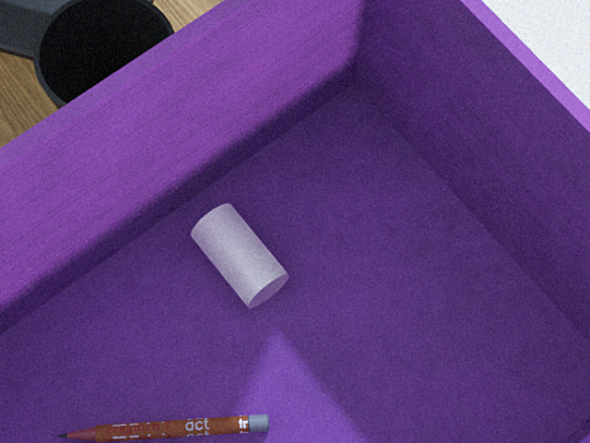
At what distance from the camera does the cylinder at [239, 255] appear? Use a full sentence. The photo places the cylinder at [239, 255] at a depth of 0.564 m.
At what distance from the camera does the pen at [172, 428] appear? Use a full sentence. The photo places the pen at [172, 428] at a depth of 0.550 m.
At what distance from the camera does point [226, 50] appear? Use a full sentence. The photo places point [226, 50] at a depth of 0.484 m.
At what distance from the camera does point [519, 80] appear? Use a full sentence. The photo places point [519, 80] at a depth of 0.464 m.
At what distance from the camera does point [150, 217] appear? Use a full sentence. The photo places point [150, 217] at a depth of 0.587 m.
